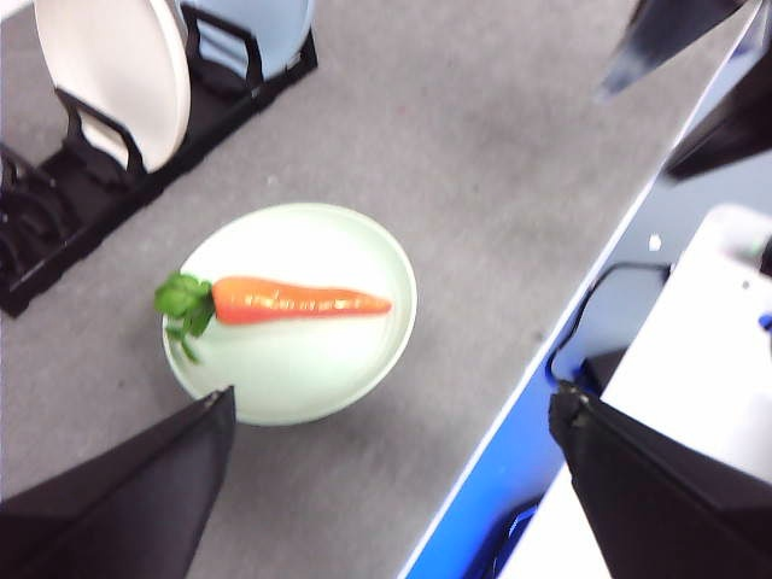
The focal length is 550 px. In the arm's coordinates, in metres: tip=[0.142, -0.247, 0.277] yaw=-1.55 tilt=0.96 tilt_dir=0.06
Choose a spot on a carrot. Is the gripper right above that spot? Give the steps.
Carrot: at (237, 298)
Spot straight below the gripper: (418, 567)
Error right in the image ≈ -0.133 m
Error up in the image ≈ 0.181 m
Image right, in the arm's axes = (cos(yaw), sin(yaw)) = (cos(-1.55), sin(-1.55)) = (0.021, -1.000)
Image up, in the arm's axes = (-sin(yaw), cos(yaw)) = (1.000, 0.021)
Move = error right × image right + error up × image up = -0.133 × (0.021, -1.000) + 0.181 × (1.000, 0.021) = (0.178, 0.137) m
New position = tip + move = (0.142, -0.247) + (0.178, 0.137) = (0.320, -0.110) m
Length of the move = √(0.178² + 0.137²) = 0.225 m
Lined up (within 0.02 m)? 0.225 ≥ 0.02, so no
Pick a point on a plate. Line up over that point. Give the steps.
Plate: at (296, 370)
Spot straight below the gripper: (418, 567)
Error right in the image ≈ -0.089 m
Error up in the image ≈ 0.134 m
Image right, in the arm's axes = (cos(yaw), sin(yaw)) = (cos(-1.55), sin(-1.55)) = (0.021, -1.000)
Image up, in the arm's axes = (-sin(yaw), cos(yaw)) = (1.000, 0.021)
Move = error right × image right + error up × image up = -0.089 × (0.021, -1.000) + 0.134 × (1.000, 0.021) = (0.132, 0.092) m
New position = tip + move = (0.142, -0.247) + (0.132, 0.092) = (0.274, -0.155) m
Length of the move = √(0.132² + 0.092²) = 0.161 m
Lined up before the move (within 0.02 m)? 0.161 ≥ 0.02, so no
